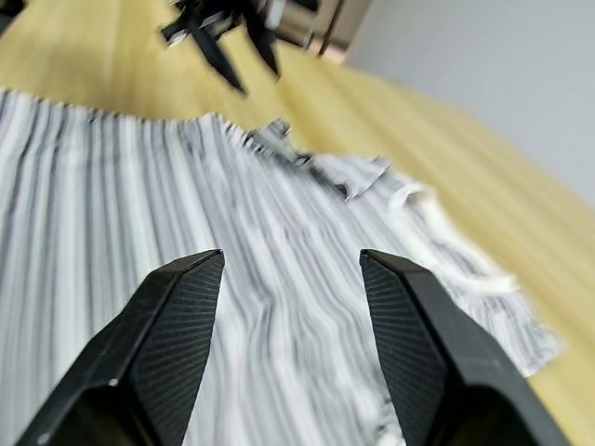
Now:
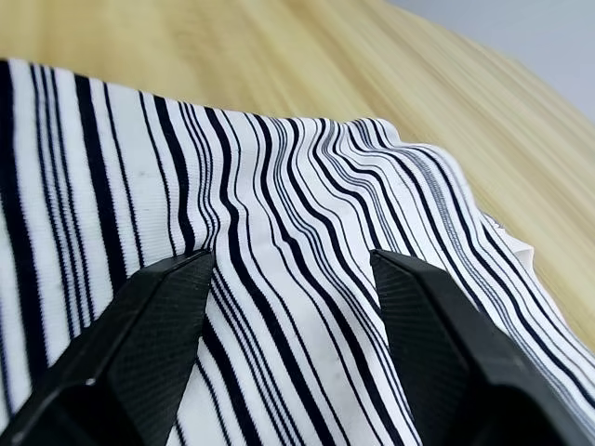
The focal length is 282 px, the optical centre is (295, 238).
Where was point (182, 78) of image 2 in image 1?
[179, 104]
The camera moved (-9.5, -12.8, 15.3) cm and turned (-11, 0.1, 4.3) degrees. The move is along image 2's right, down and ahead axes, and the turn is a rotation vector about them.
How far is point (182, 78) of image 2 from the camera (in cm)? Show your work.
Match in image 1: (179, 104)
Lens distortion: small
Without the rotation = (179, 104) rotated by (11, -0.1, -4.3) degrees = (152, 41)
Disparity in y = 41 - 78 = -37 px
Pixels from centre = 41 - 238 = -197 px
Depth = (focal length * move down - pixels from centre * move ahead) / disparity = (282 * (-12.8) - (-197) * 15.3) / (-37) = (-3609.6 - (-3014.1)) / (-37) = -595.5 / (-37) = 16.1 cm
